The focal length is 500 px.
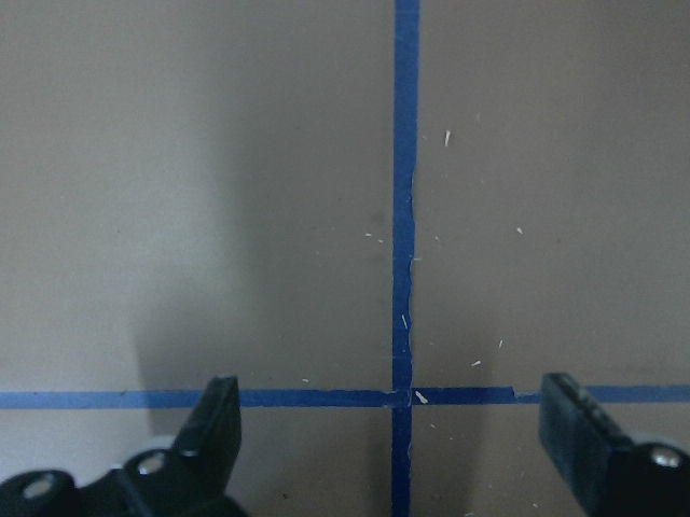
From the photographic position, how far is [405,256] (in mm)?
231

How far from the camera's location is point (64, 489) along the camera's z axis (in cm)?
8.9

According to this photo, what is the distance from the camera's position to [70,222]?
23.7 centimetres

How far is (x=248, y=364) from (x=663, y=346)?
7.88 inches

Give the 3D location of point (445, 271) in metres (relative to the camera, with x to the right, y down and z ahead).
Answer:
(0.045, 0.007, 0.233)

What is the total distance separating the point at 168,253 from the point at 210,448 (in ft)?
0.481

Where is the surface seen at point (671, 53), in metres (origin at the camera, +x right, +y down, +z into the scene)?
(0.134, -0.085, 0.207)

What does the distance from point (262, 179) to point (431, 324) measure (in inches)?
4.13

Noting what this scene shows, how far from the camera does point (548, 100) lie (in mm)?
213

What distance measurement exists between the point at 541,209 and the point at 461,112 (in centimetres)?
5.6

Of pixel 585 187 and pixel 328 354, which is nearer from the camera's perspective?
pixel 585 187

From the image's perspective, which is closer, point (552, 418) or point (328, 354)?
point (552, 418)

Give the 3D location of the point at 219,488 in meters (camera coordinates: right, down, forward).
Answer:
(-0.030, 0.054, 0.116)

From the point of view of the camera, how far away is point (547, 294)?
233 mm

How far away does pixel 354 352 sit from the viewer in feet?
0.800

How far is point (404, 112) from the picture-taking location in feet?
0.711

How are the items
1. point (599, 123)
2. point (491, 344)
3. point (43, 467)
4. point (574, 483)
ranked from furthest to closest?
1. point (43, 467)
2. point (491, 344)
3. point (599, 123)
4. point (574, 483)

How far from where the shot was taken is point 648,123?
0.700 feet

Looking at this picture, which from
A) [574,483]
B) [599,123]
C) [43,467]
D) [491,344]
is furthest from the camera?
[43,467]

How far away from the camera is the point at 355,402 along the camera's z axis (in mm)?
250

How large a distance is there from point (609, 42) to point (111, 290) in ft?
0.824

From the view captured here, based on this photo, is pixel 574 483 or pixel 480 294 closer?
pixel 574 483
